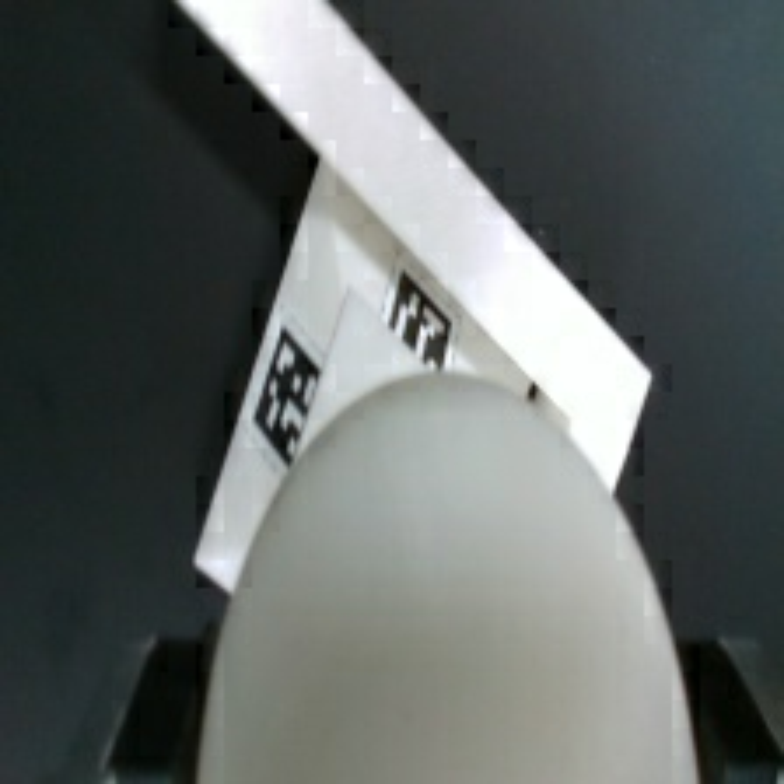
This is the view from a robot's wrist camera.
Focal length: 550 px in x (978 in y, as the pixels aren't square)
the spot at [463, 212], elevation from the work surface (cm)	3.1
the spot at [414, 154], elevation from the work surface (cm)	3.1
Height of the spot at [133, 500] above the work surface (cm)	0.0
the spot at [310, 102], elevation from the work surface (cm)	3.1
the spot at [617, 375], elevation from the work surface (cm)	3.0
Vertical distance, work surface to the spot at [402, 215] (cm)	3.1
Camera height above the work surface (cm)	19.4
